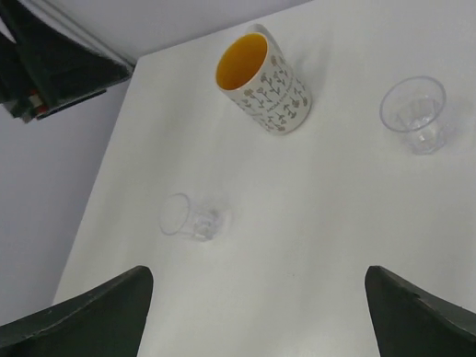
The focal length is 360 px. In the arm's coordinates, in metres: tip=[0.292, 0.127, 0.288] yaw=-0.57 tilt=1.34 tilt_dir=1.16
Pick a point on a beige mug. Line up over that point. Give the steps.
Beige mug: pixel (255, 77)
Going straight down, the gripper lands at: (411, 339)
Offset right in the picture ≈ -0.107 m
Offset up in the picture ≈ 0.296 m
Picture right, in the arm's axes = (cos(yaw), sin(yaw)) = (cos(-0.57), sin(-0.57)) = (0.842, -0.540)
Picture up, in the arm's axes = (-sin(yaw), cos(yaw)) = (0.540, 0.842)
Move = offset right · picture right + offset up · picture up = -0.107 · (0.842, -0.540) + 0.296 · (0.540, 0.842) = (0.070, 0.307) m
Target = tip + move = (0.292, 0.127) + (0.070, 0.307) = (0.362, 0.434) m
Length of the move = √(0.070² + 0.307²) = 0.315 m
Lined up already (within 0.02 m)? 0.315 ≥ 0.02, so no
